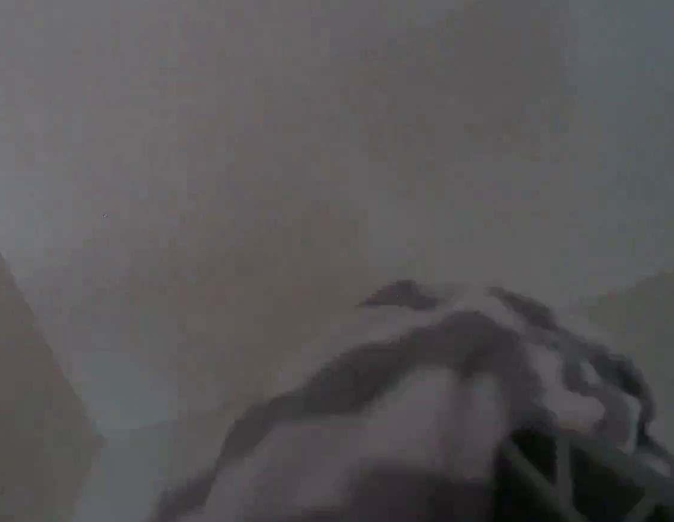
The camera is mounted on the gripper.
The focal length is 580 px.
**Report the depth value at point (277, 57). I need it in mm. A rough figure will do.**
417 millimetres.

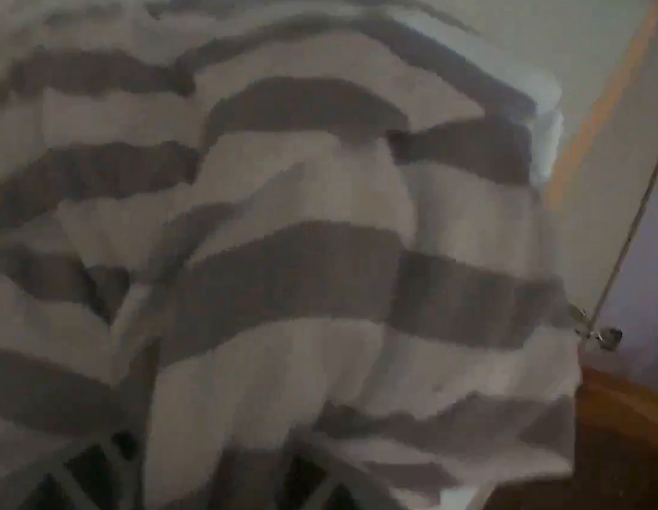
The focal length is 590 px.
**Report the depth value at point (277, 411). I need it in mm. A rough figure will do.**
99 millimetres.

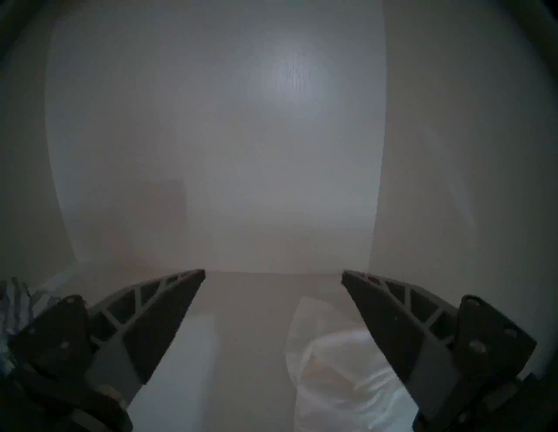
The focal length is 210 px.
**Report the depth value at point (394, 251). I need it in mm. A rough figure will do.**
410 millimetres.

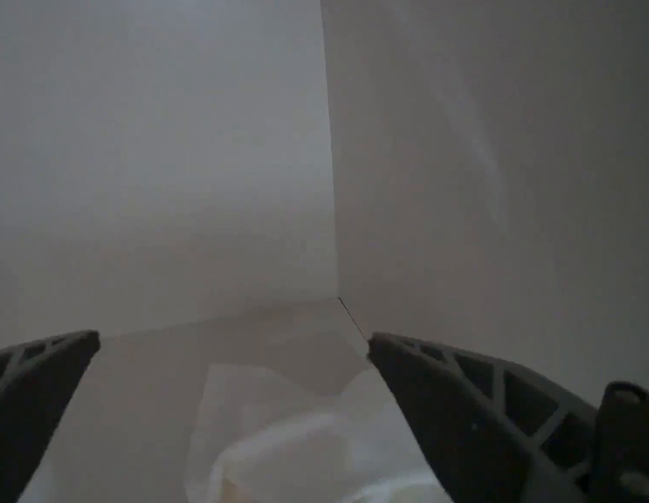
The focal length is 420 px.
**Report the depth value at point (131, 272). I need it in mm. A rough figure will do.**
491 millimetres.

